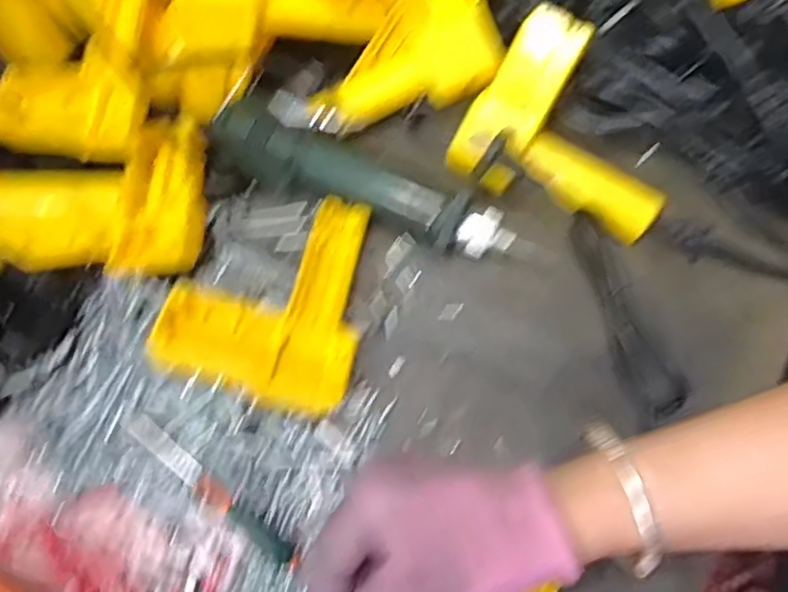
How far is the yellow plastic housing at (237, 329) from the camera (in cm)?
39.2
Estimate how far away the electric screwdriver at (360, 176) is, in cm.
42.8
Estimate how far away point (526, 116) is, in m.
0.40
